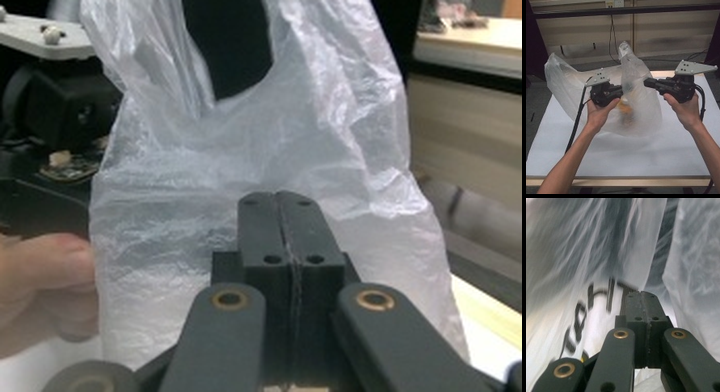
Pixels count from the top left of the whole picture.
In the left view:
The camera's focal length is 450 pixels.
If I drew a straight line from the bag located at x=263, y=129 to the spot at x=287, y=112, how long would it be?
around 0.010 m
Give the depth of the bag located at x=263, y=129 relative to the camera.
around 0.150 m
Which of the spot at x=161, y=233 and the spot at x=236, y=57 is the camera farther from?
the spot at x=236, y=57
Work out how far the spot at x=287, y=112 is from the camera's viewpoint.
around 0.150 m
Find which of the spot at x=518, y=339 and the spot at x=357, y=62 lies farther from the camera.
the spot at x=518, y=339
